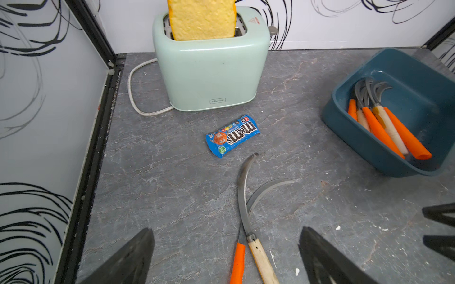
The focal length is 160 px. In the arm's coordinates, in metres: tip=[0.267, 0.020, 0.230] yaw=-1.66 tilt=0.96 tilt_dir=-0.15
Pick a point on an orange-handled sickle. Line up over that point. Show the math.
Orange-handled sickle: pixel (239, 257)
Going straight down, the gripper lands at: (215, 233)
Gap right in the picture ~ 0.041 m
Gap up in the picture ~ -0.034 m
Picture right, in the arm's axes = (cos(yaw), sin(yaw)) = (cos(-1.66), sin(-1.66)) = (-0.089, -0.996)
Picture up, in the arm's axes = (-sin(yaw), cos(yaw)) = (0.996, -0.089)
Move = gap right * picture right + gap up * picture up = 0.041 * (-0.089, -0.996) + (-0.034) * (0.996, -0.089) = (-0.038, -0.038) m
Target = tip + move = (0.267, 0.020) + (-0.038, -0.038) = (0.229, -0.018) m
Distance to move = sqrt((-0.038)**2 + (-0.038)**2) = 0.054 m
Lined up before moving (within 0.02 m)? 0.054 >= 0.02, so no
